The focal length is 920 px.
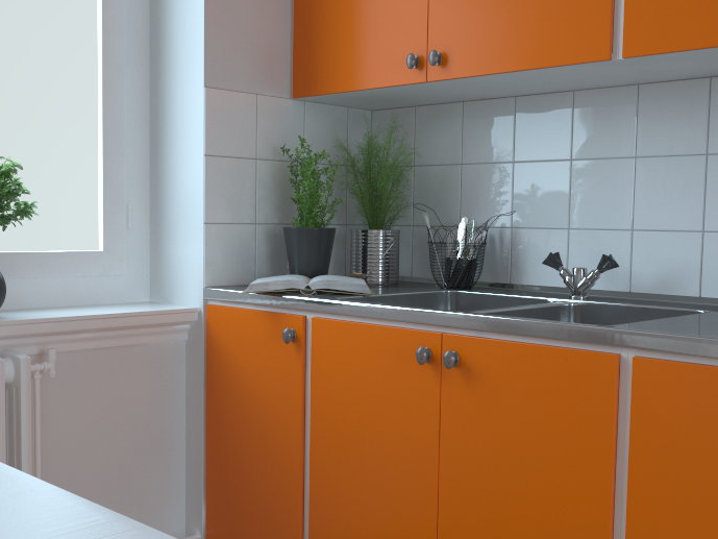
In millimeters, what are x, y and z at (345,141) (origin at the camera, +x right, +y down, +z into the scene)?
(-43, -405, 2939)

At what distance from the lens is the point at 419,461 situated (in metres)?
2.04

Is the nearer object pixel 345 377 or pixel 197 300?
pixel 345 377

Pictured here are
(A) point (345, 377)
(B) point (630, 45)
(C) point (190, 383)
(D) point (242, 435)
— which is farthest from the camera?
(C) point (190, 383)

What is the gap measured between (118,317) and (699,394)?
147 cm

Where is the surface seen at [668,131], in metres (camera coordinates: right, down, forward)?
(0.77, -0.34, 2.32)

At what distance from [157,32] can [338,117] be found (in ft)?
1.97

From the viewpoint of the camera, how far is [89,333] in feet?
7.84

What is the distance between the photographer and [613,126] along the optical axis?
243 cm

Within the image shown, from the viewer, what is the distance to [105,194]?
103 inches

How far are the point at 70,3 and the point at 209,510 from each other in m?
1.45

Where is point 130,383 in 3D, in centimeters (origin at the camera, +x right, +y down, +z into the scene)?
(-62, 31, 251)

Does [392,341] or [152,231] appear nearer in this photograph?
[392,341]

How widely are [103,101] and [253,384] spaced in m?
0.90

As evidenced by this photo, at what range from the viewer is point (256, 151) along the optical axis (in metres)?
2.68

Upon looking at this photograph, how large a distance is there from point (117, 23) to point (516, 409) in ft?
5.20

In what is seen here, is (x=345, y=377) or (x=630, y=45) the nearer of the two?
(x=630, y=45)

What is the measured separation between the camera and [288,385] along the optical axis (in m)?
2.33

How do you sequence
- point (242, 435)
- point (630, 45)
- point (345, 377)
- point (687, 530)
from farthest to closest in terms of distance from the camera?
point (242, 435) → point (345, 377) → point (630, 45) → point (687, 530)

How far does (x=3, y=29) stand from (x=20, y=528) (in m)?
1.88

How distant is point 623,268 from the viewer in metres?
2.42

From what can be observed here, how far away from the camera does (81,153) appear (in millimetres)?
2561

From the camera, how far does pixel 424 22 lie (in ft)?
7.86
